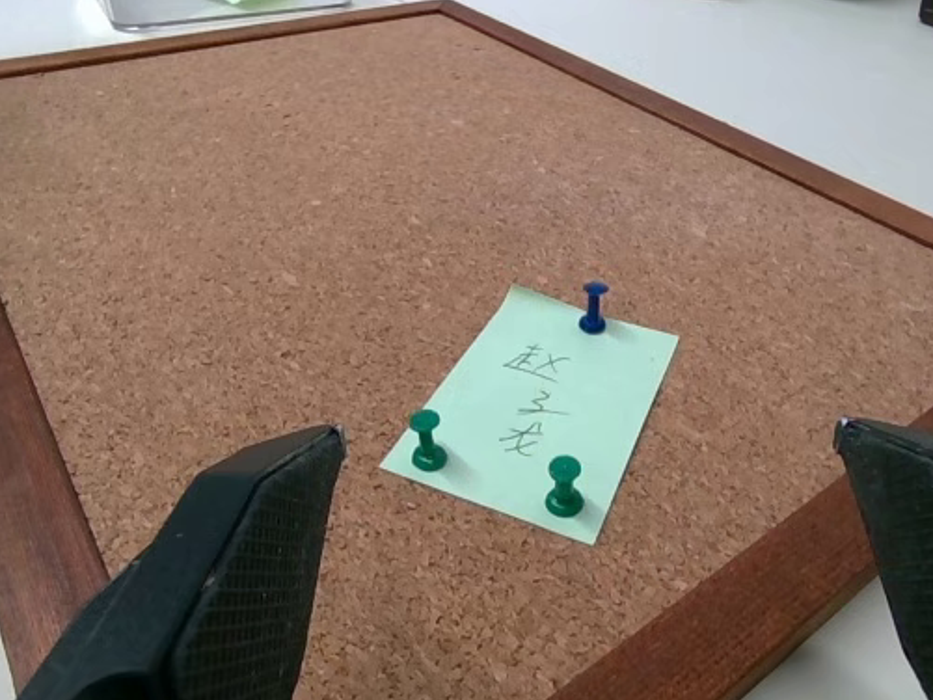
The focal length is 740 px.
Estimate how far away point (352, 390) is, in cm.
18.2
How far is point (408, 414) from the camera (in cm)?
17.7
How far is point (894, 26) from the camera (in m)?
0.509
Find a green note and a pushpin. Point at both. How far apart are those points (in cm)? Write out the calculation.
Green note: pixel (539, 390), depth ≈ 18.6 cm
Pushpin: pixel (563, 501), depth ≈ 15.7 cm
Offset in the image plane ≈ 2.4 cm
Depth offset = 18.6 - 15.7 = 2.9 cm
Total distance = √(offset in the image plane² + depth offset²) = √(2.4² + 2.9²) = 3.8 cm
